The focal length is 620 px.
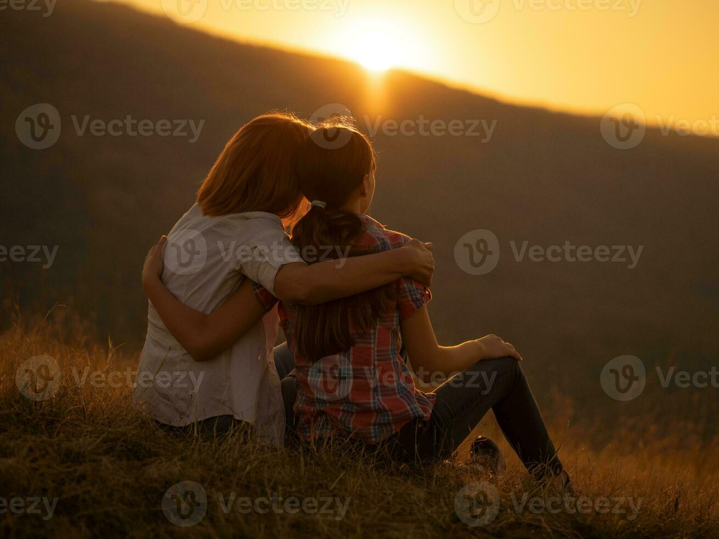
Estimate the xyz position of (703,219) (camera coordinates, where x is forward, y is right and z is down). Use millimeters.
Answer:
(13174, 7361, -1064)

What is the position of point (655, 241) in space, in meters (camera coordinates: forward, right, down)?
(12.38, 5.94, -0.57)

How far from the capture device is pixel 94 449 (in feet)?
8.22

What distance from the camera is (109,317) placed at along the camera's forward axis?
7.80 meters

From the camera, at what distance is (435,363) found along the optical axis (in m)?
2.77

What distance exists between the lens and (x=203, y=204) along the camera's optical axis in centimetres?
289

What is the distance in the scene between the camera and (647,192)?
13922mm

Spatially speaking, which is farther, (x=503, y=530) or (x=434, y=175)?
(x=434, y=175)

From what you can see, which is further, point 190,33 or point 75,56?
point 190,33

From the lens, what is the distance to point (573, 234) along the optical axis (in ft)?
40.0

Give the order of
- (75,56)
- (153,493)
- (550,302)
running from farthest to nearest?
(75,56) → (550,302) → (153,493)

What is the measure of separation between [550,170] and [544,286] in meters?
4.65

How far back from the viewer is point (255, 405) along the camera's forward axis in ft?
9.33

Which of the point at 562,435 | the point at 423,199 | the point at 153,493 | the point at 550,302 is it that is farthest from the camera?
the point at 423,199

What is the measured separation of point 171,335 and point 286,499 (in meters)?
0.95

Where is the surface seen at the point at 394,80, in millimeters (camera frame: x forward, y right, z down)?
(18315, 1024, -5574)

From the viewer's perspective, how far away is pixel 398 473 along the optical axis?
2822 millimetres

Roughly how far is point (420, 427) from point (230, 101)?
14069mm

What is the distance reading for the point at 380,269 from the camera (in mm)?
2565

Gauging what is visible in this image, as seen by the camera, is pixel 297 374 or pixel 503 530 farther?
pixel 297 374

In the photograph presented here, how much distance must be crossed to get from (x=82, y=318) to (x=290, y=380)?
17.6 ft

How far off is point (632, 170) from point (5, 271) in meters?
13.1

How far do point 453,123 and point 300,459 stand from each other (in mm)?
14732
